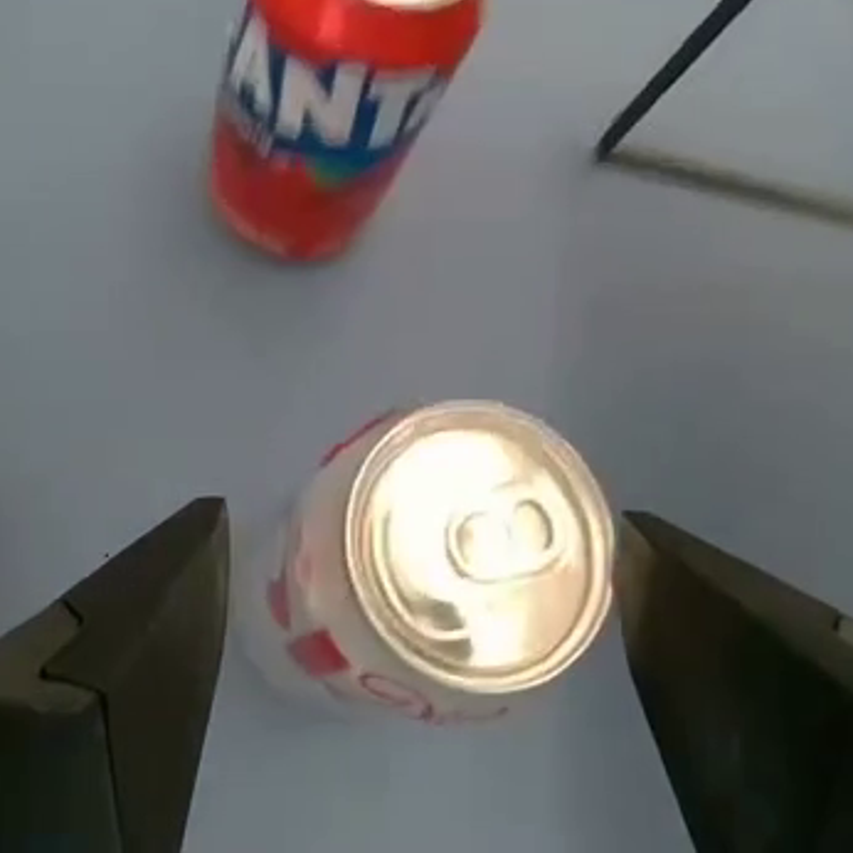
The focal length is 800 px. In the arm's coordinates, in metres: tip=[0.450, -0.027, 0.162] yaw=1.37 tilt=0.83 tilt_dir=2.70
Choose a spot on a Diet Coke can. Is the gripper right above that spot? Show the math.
Diet Coke can: at (425, 605)
Going straight down, the gripper lands at: (378, 592)
Offset right in the picture ≈ 0.007 m
Offset up in the picture ≈ -0.002 m
Picture right, in the arm's axes = (cos(yaw), sin(yaw)) = (cos(1.37), sin(1.37)) = (0.199, 0.980)
Picture up, in the arm's axes = (-sin(yaw), cos(yaw)) = (-0.980, 0.199)
Move = offset right × picture right + offset up × picture up = 0.007 × (0.199, 0.980) + (-0.002) × (-0.980, 0.199) = (0.003, 0.006) m
Goal = tip + move = (0.450, -0.027) + (0.003, 0.006) = (0.453, -0.021) m
Distance to move = √(0.003² + 0.006²) = 0.007 m
Lined up (within 0.02 m)? 0.007 < 0.02, so yes
